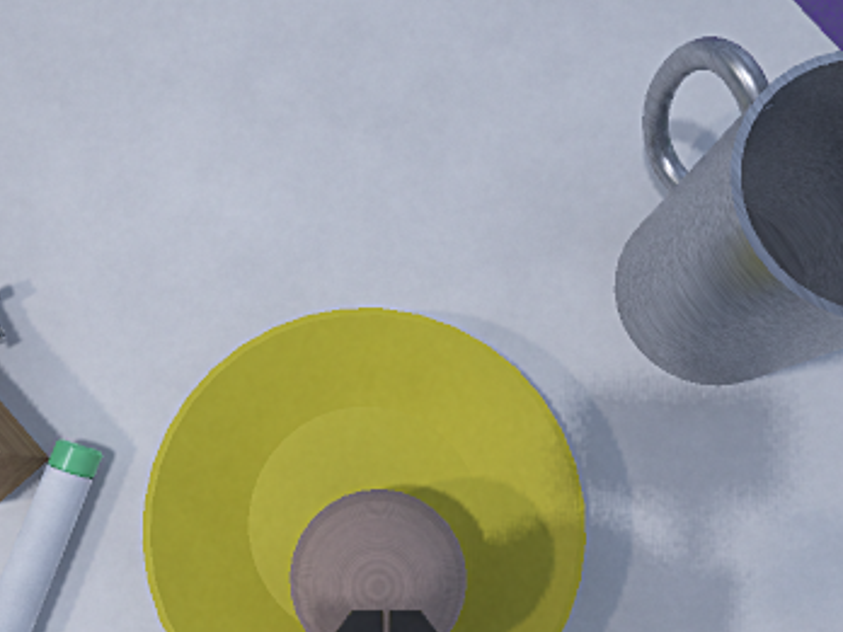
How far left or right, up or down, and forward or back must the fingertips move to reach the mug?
right 17.3 centimeters, then up 7.8 centimeters, then forward 15.6 centimeters

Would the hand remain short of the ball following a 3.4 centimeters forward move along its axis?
yep

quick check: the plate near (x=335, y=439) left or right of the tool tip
left

